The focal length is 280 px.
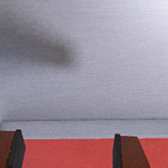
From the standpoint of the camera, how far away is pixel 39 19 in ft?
0.45

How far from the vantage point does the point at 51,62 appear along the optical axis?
0.16 metres

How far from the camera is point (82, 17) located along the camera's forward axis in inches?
5.32

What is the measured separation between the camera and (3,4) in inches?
5.13

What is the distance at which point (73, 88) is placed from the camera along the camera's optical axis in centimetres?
17.4

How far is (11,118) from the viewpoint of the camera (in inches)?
7.83

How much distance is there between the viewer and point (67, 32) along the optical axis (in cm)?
14.2

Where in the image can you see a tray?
(102,43)

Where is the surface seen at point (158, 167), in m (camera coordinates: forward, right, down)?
(0.257, 0.068, 0.077)

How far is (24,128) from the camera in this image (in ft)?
0.64
